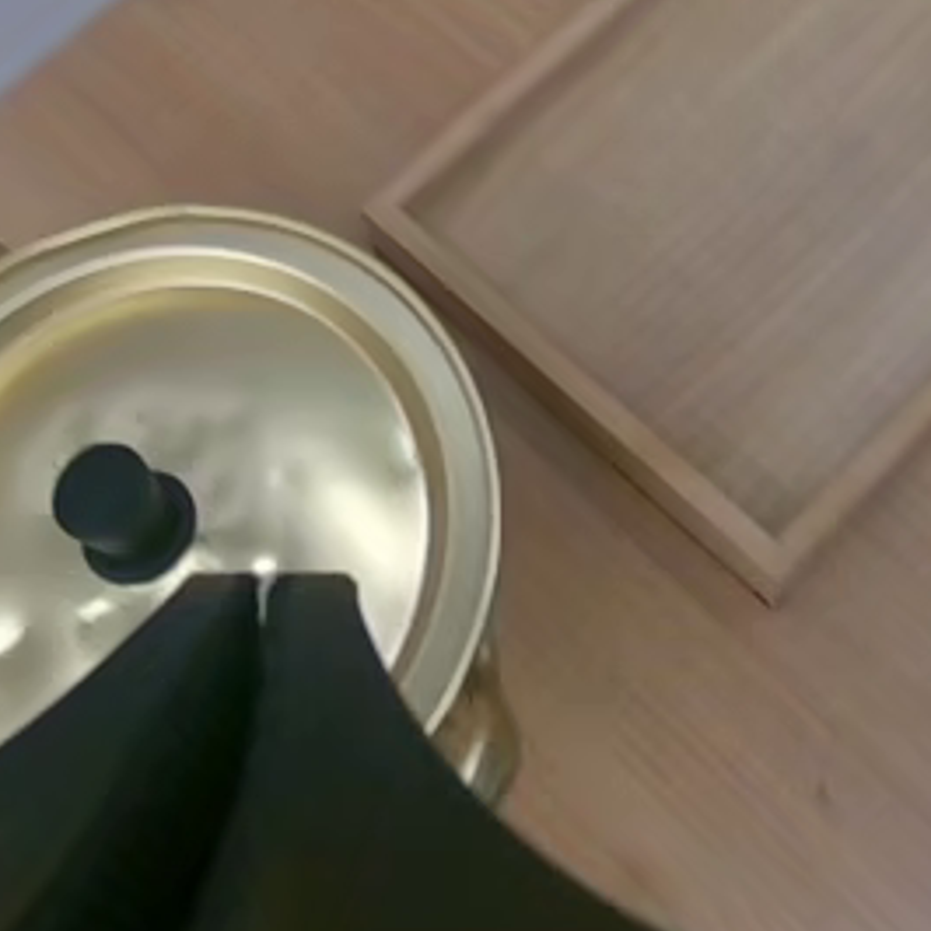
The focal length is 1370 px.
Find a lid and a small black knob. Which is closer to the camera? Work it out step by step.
Lid: pixel (159, 397), depth ≈ 33.1 cm
Small black knob: pixel (120, 509), depth ≈ 29.1 cm
Compare the depths: 29.1 < 33.1
Closer: small black knob
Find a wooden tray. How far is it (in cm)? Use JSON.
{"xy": [782, 194], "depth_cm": 39.8}
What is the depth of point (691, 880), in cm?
32.9
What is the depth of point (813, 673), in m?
0.345
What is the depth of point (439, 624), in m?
0.295
